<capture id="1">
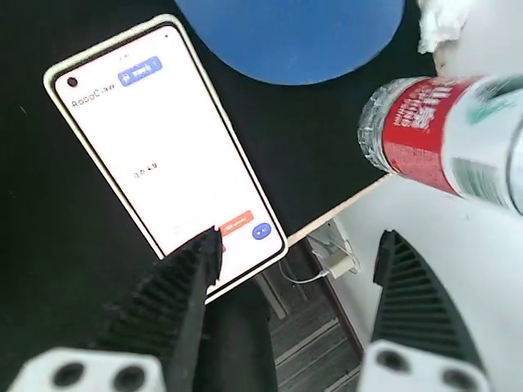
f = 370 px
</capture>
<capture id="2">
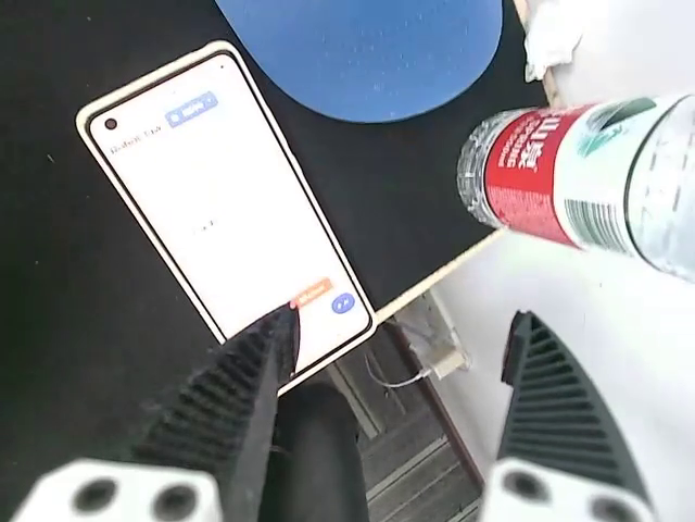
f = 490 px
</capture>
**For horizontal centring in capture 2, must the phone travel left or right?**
right

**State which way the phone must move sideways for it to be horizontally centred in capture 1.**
right

